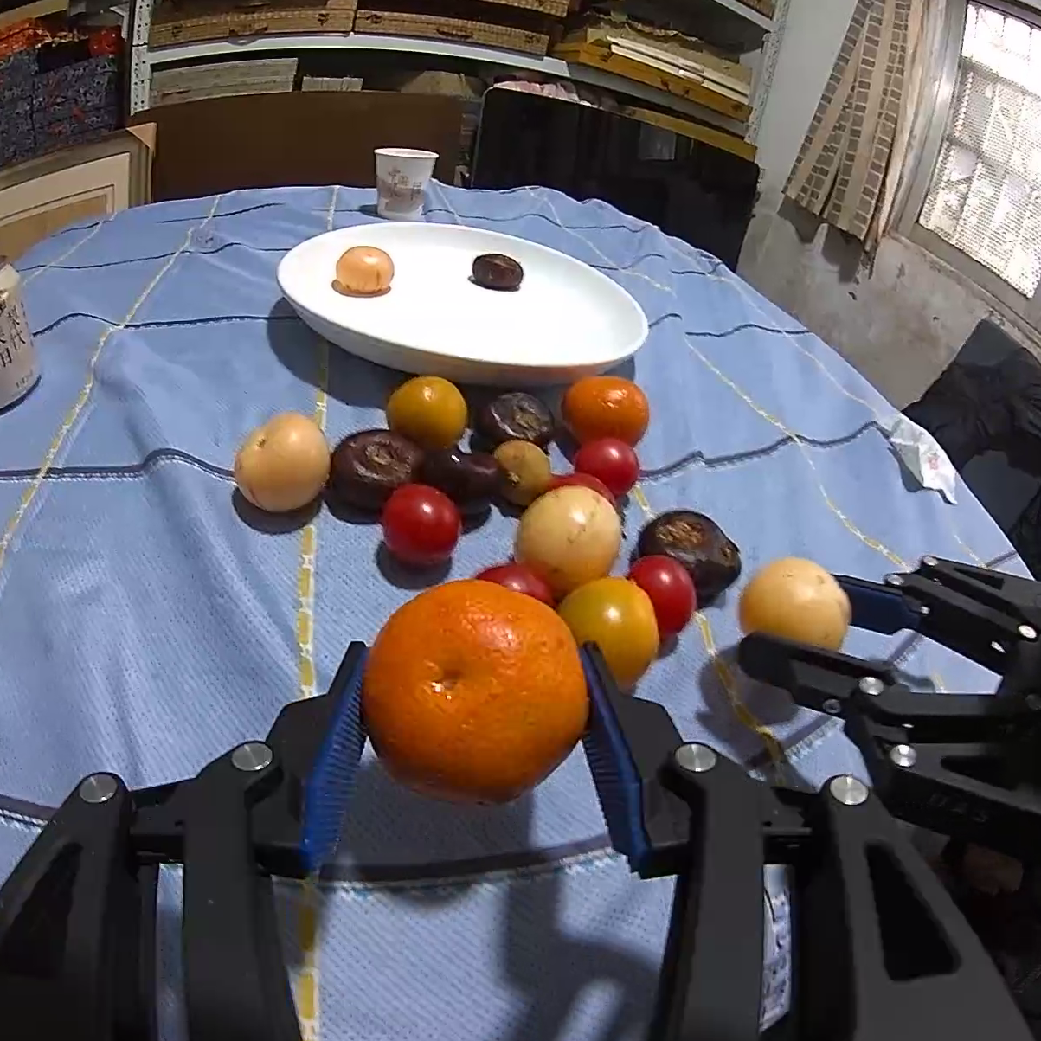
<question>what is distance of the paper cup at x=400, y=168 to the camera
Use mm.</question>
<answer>approximately 500 millimeters</answer>
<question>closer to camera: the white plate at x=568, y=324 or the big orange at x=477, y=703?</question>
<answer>the big orange</answer>
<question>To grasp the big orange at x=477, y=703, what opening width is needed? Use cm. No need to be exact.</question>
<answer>approximately 4 centimeters</answer>
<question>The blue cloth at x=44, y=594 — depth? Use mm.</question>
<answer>approximately 162 millimeters</answer>
